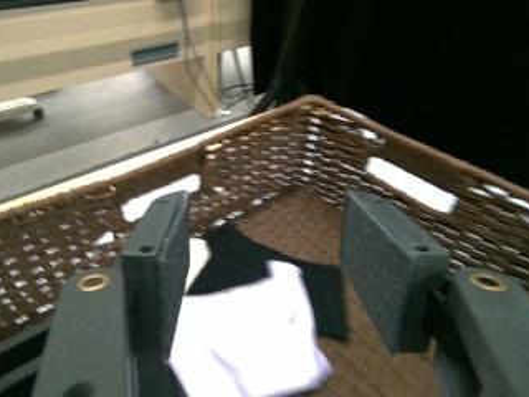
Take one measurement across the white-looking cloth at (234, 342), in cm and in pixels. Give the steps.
Actual span ≈ 11.4 cm
Edges: (171, 362), (315, 318)
Span in pixels = √((315 − 171)² + (362 − 318)²) = 151 px
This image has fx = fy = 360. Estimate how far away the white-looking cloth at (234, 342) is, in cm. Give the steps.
Distance from the camera = focal length × actual span / span in pixels = 360 × 11.4 / 151 = 27.2 cm
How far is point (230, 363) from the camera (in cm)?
25.1
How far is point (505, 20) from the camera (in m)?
0.97
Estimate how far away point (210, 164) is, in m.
0.34
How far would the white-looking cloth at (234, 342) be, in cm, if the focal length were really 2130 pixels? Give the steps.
Distance from the camera = focal length × actual span / span in pixels = 2130 × 11.4 / 151 = 160.8 cm
